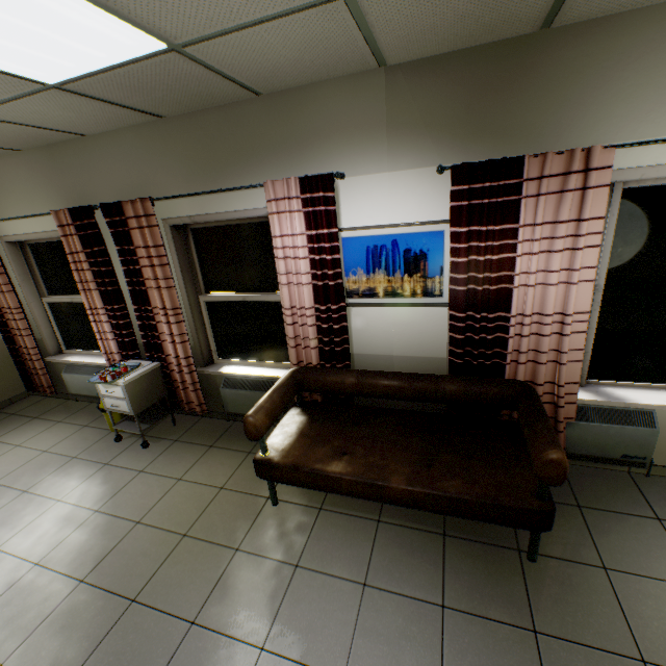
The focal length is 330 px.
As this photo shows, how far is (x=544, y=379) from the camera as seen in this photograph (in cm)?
272

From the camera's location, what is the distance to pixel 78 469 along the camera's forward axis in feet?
11.8

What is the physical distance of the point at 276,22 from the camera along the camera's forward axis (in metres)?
1.71

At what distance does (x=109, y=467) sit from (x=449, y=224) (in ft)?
13.6

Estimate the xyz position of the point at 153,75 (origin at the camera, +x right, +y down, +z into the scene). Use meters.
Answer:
(-1.17, -1.67, 2.16)

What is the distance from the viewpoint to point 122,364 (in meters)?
3.67

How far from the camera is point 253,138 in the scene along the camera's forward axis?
289 cm

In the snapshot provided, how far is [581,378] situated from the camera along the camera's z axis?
9.34 feet

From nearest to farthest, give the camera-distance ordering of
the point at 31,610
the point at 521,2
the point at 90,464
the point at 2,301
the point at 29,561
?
1. the point at 521,2
2. the point at 31,610
3. the point at 29,561
4. the point at 90,464
5. the point at 2,301

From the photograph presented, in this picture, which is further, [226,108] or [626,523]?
[226,108]

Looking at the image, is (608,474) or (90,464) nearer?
(608,474)

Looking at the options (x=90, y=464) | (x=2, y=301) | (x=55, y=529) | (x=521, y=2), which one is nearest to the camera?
(x=521, y=2)

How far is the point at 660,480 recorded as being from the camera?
9.14 feet

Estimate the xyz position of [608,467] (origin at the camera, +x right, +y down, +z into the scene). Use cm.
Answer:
(243, 119, 294)

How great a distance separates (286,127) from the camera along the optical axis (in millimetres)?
2771

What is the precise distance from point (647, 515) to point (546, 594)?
1147mm

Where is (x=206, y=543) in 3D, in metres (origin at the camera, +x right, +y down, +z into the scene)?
(-1.00, 1.66, 2.63)

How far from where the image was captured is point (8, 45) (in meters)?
1.67

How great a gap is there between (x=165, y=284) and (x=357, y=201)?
2.19m

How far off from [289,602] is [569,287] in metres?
2.89

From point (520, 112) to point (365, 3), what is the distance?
130cm

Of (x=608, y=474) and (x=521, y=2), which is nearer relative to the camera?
(x=521, y=2)

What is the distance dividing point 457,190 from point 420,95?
74cm
